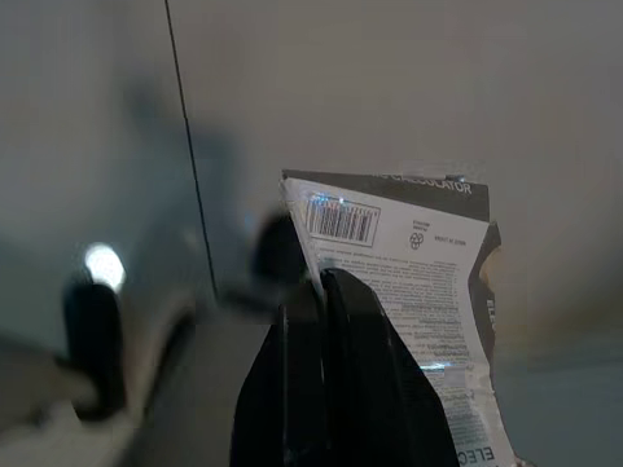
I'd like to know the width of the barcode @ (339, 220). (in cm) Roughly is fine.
1 centimetre.
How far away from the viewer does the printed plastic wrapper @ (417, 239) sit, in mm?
145 millimetres.
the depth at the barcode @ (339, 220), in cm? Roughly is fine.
13 centimetres.
